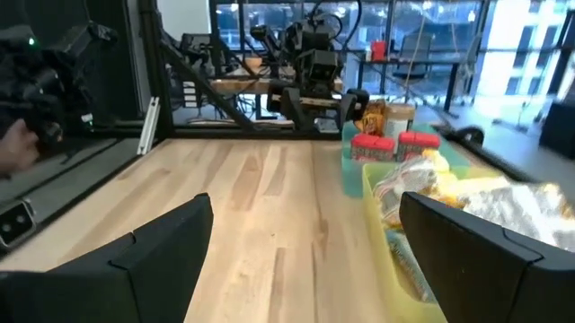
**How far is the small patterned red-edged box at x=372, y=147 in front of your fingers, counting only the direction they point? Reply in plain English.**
34.8 cm from the fingertips.

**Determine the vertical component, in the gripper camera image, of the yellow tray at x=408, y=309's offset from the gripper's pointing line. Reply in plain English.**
Go 14.0 cm down.

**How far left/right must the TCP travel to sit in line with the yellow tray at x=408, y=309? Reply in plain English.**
8.9 cm right, roughly.

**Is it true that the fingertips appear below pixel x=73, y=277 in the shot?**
No.

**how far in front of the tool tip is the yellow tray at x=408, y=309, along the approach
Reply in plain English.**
About 8.1 cm, forward only.

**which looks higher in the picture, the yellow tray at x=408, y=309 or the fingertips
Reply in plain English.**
The fingertips are higher in the picture.

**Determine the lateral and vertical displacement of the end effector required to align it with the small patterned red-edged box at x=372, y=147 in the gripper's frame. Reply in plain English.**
You'd move 12.7 cm right and 9.0 cm down.

